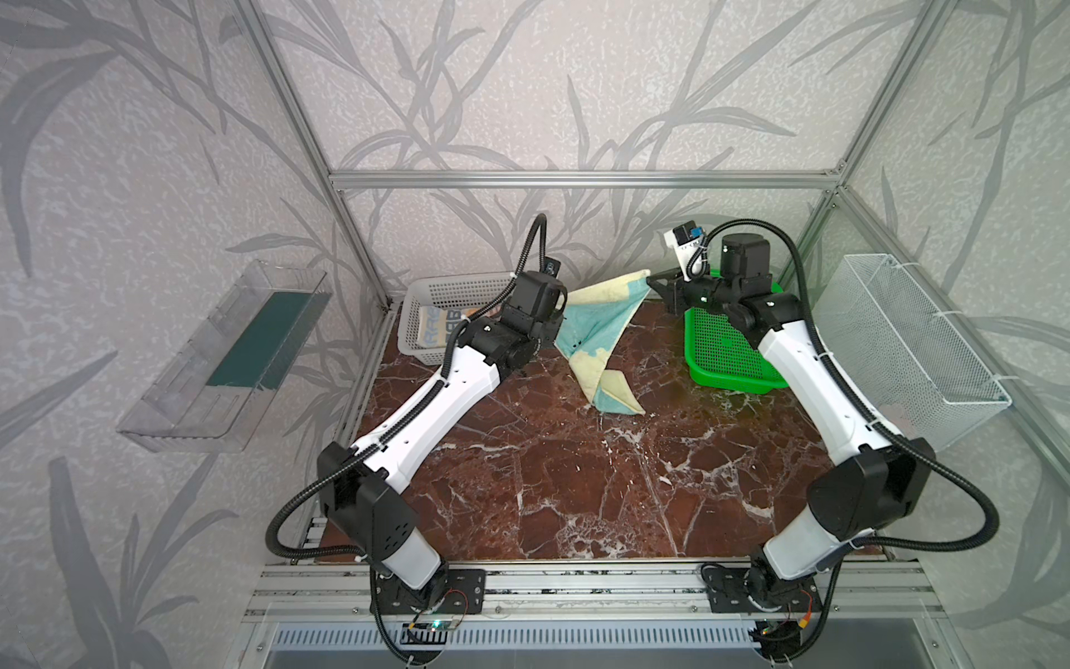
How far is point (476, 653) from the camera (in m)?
0.70
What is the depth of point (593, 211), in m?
1.06
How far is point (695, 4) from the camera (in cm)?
73.8
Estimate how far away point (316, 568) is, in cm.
79.9
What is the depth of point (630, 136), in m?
0.92
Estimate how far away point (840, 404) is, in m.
0.47
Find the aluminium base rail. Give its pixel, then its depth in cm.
(283, 593), 76.5 cm
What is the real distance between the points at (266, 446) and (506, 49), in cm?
88.9
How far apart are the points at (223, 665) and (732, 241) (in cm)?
107.7
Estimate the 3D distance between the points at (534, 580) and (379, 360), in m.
0.68
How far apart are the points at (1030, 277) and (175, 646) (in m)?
1.37
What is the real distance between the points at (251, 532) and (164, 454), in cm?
24.8
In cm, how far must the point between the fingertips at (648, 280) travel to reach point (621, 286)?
5.4
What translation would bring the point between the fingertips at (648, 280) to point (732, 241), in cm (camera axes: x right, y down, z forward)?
8.5, -3.2, -18.5
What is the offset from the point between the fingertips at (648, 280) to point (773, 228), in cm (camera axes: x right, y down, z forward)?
16.1, -5.9, -15.4
